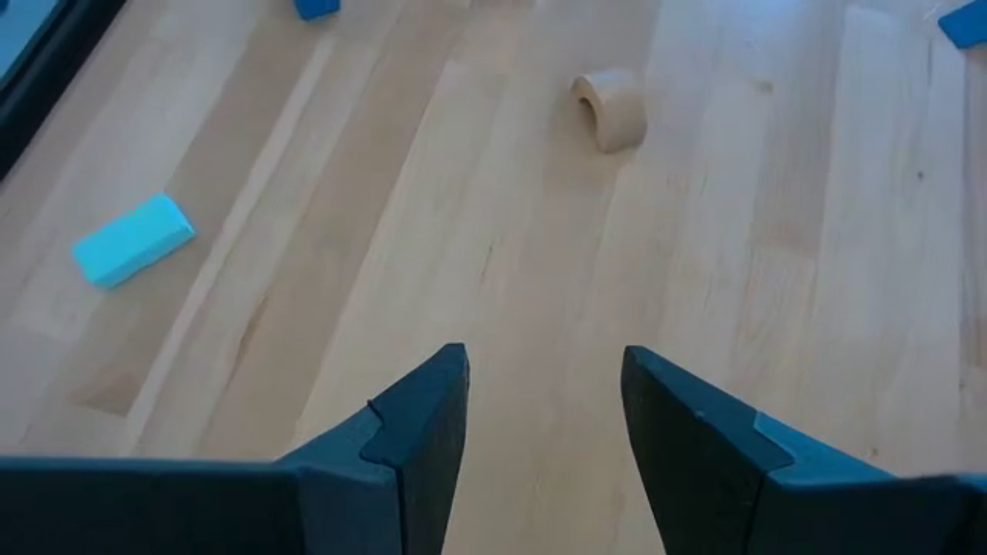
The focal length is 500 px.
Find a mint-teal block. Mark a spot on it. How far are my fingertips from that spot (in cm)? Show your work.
Where the fingertips would meet: at (544, 370), depth: about 11.0 cm
Mint-teal block: at (145, 233), depth: about 30.2 cm
Forward = object depth - fingertip depth = 30.2 - 11.0 = 19.2 cm
Right of the fingertips: about -22.5 cm
Down from the fingertips: about -5.0 cm
Total distance = sqrt(forward^2 + right^2 + down^2) = sqrt(19.2^2 + (-22.5)^2 + (-5.0)^2) = 30.0 cm
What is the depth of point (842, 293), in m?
0.323
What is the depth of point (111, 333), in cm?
29.4
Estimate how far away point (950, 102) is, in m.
0.377
